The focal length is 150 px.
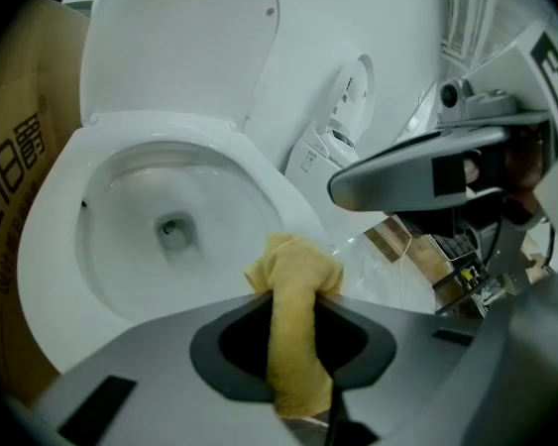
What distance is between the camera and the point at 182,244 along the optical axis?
0.387 metres

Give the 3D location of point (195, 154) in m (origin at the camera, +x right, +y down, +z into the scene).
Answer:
(-0.177, -0.143, 0.276)

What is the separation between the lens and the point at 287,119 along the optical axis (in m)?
0.675

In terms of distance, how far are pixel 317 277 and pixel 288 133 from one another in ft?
2.775

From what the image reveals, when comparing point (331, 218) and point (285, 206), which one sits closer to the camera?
point (285, 206)

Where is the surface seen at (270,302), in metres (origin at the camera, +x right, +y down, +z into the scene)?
(-0.006, 0.053, 0.094)

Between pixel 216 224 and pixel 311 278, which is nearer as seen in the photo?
pixel 311 278

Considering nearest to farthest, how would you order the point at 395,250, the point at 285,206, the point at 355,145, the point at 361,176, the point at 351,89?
the point at 361,176 → the point at 285,206 → the point at 351,89 → the point at 355,145 → the point at 395,250

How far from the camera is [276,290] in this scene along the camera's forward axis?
0.322ft

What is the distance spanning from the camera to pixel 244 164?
0.255 meters

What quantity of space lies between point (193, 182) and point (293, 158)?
2.024ft

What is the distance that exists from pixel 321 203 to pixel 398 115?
184.4cm

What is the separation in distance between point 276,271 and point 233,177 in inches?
10.64

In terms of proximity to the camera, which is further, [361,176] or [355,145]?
[355,145]

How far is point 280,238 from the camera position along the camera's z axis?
126 millimetres

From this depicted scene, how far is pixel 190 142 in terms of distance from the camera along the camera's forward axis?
0.234 metres

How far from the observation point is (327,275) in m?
0.107

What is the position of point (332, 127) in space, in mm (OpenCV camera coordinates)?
(288, -522, 695)

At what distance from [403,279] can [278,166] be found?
133.6cm

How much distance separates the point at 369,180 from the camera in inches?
2.72

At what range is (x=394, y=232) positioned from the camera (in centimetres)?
118.6

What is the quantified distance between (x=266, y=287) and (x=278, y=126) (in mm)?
790

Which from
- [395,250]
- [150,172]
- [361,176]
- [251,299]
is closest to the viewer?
[361,176]
